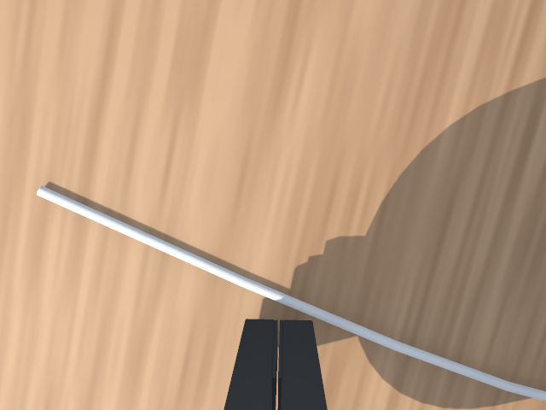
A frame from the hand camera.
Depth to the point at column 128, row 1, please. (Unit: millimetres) The depth is 112mm.
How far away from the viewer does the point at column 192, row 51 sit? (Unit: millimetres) It's about 115mm away.
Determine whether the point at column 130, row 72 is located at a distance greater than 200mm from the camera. no
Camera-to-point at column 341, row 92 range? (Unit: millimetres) About 118mm from the camera.
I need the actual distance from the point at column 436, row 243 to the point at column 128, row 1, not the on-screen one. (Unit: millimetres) Somewhere around 111mm.
